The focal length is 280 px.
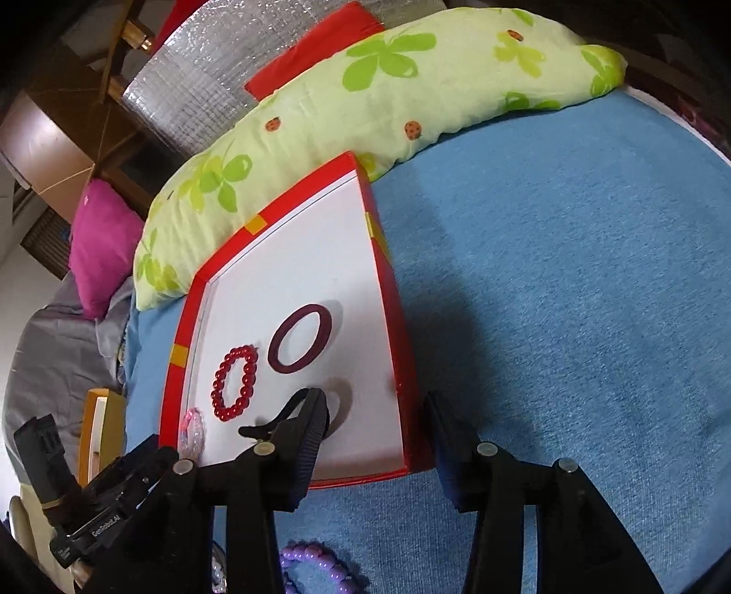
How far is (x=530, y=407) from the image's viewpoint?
10.8 cm

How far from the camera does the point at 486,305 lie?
14.1cm

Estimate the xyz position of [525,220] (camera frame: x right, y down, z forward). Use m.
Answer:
(0.099, -0.065, 0.152)

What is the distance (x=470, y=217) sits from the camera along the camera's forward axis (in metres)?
0.17

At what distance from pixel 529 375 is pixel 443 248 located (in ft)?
0.32

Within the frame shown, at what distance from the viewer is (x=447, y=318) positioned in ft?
0.49

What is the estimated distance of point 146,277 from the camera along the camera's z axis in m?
0.35

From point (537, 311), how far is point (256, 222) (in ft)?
0.95

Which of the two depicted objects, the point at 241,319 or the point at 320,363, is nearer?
the point at 320,363

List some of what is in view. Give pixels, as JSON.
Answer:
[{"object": "purple bracelet", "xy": [315, 568]}]

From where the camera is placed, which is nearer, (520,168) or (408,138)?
(520,168)

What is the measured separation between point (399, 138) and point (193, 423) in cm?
34.3

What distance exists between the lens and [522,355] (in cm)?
12.0

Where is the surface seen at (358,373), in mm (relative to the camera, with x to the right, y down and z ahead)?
(-7, 29, 157)

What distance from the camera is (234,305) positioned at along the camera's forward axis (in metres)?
0.27

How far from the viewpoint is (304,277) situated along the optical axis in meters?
0.22

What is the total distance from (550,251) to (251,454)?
0.17 m

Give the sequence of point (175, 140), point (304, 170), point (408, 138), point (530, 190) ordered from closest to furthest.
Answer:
point (530, 190), point (408, 138), point (304, 170), point (175, 140)
